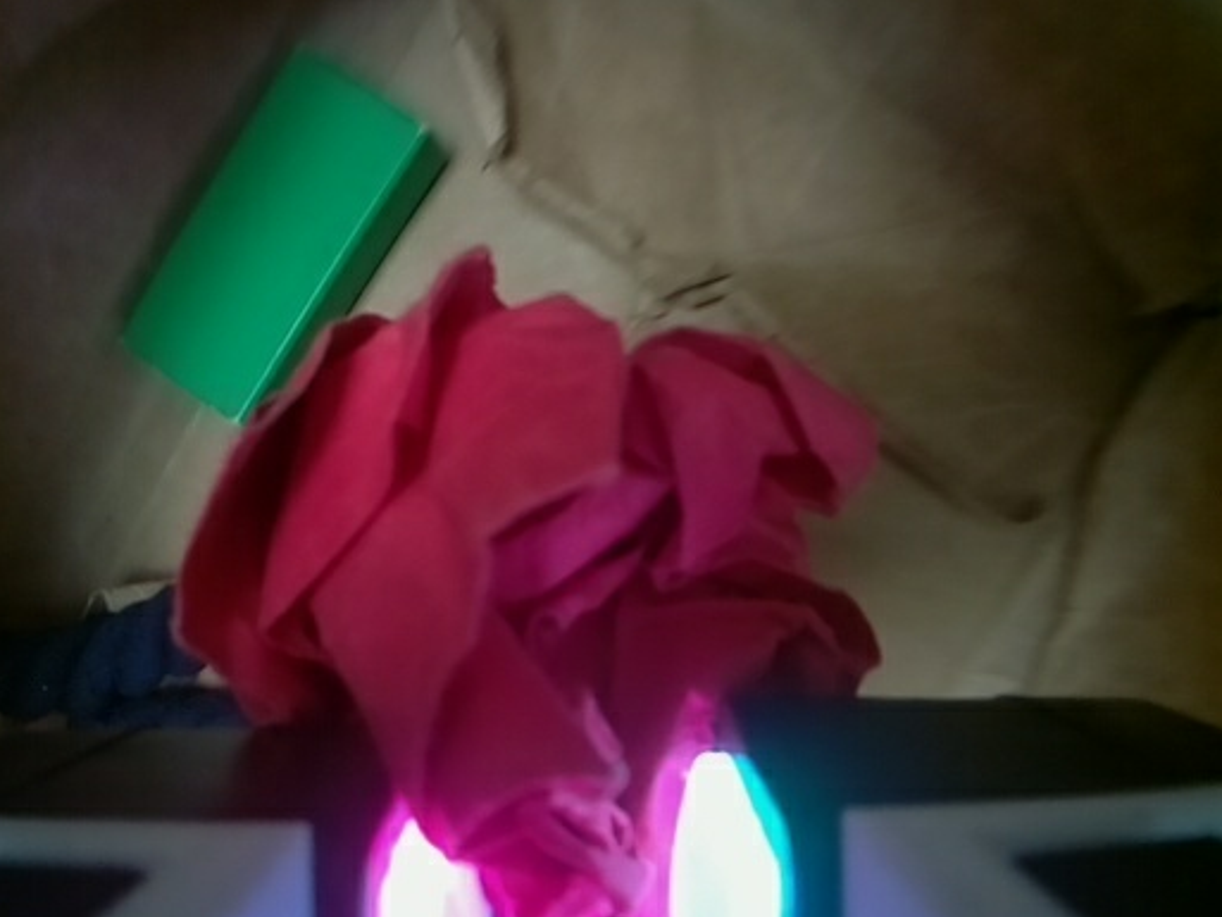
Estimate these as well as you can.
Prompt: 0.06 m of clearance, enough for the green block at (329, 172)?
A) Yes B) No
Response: A) Yes

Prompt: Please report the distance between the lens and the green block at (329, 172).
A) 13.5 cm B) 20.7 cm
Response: A) 13.5 cm

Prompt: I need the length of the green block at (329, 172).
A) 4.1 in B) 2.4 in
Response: B) 2.4 in

